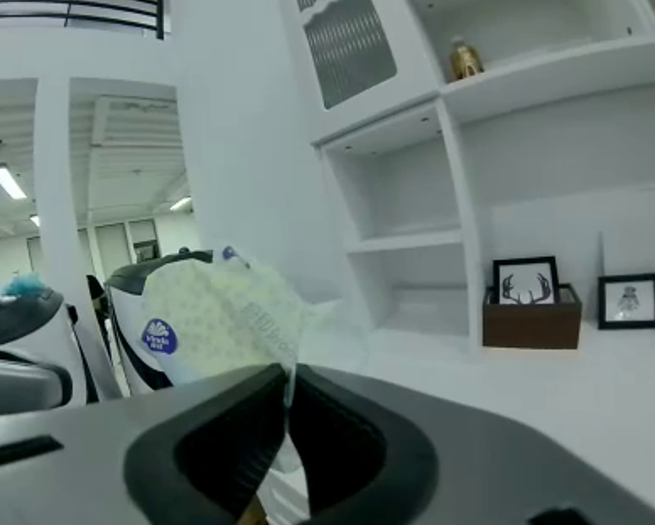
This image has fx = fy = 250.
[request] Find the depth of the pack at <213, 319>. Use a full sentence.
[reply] Measured from the camera, the pack at <213, 319> is 12.7 centimetres away.
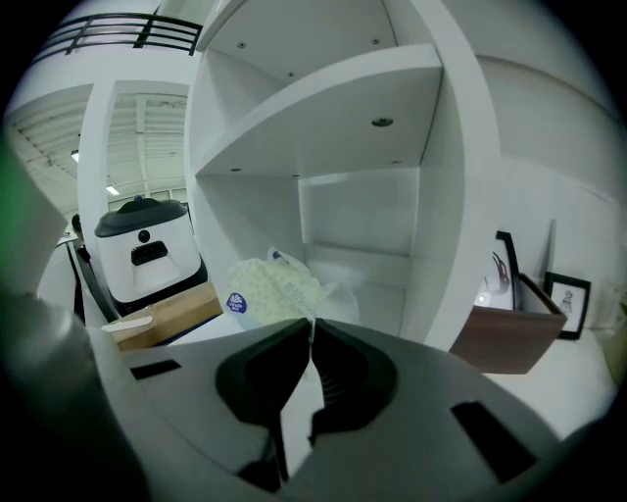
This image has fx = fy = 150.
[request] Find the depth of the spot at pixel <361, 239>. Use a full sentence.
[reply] Measured from the camera, the spot at pixel <361, 239> is 31.1 centimetres away.
